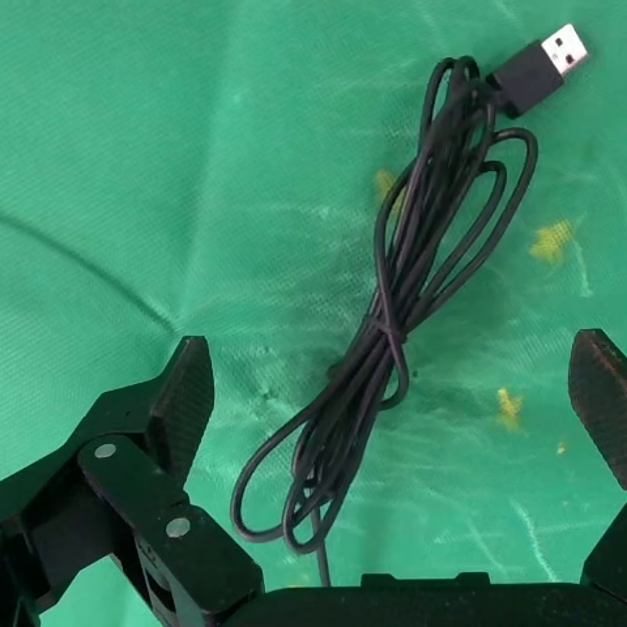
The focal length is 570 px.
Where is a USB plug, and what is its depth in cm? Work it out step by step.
Location: (546, 67)
Opposite edges: (528, 47), (557, 89)
Span in pixels = √((557 - 528)² + (89 - 47)²) = 51 px
Actual span ≈ 1.5 cm
Distance from the camera = focal length × actual span / span in pixels = 570 × 1.5 / 51 = 16.8 cm
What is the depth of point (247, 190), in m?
0.159
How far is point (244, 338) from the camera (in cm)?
16.6
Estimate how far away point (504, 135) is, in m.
0.168
